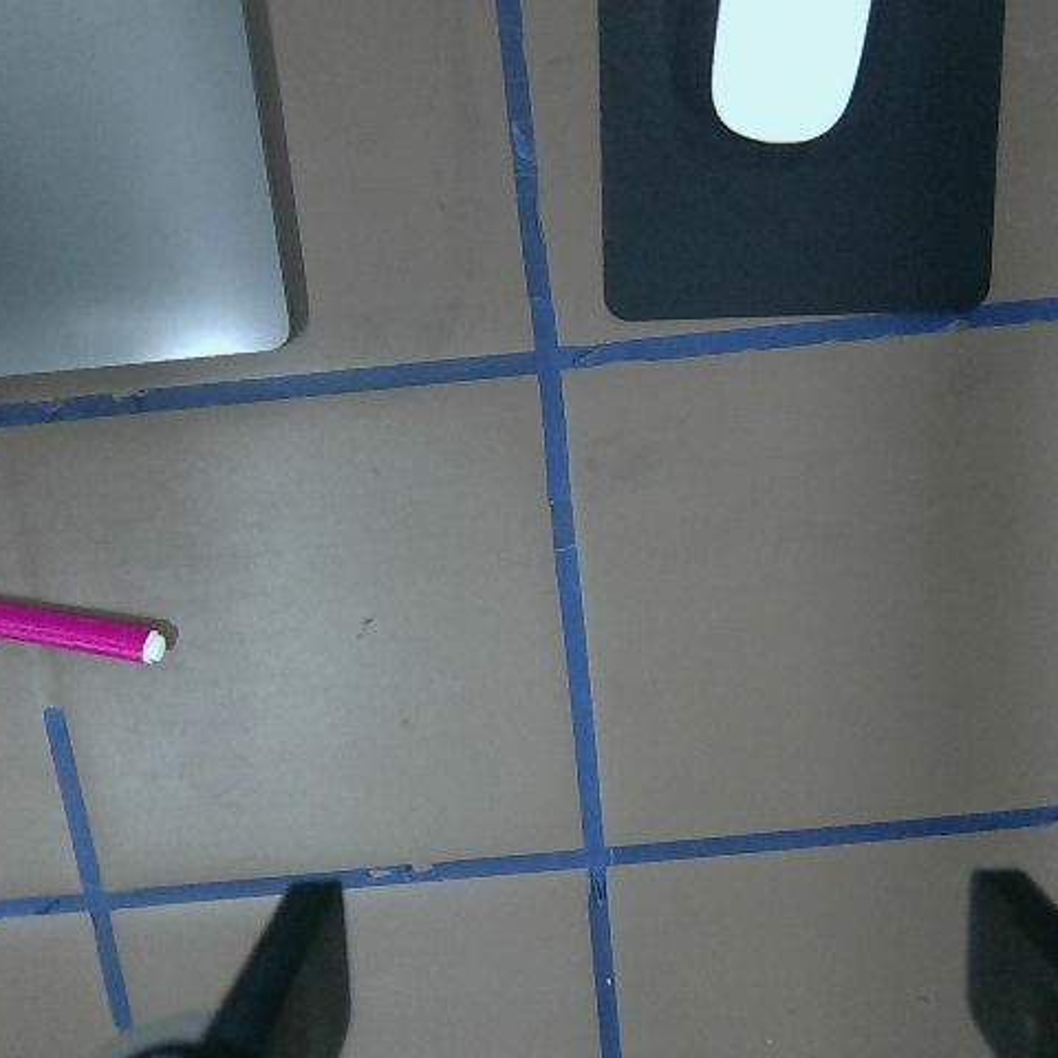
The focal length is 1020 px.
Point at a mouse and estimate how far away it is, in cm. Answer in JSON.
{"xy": [792, 67], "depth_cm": 41.4}
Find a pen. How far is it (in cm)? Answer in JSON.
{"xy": [20, 624], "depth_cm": 46.0}
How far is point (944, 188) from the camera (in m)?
0.427
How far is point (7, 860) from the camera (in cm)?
49.9
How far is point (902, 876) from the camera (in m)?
0.501
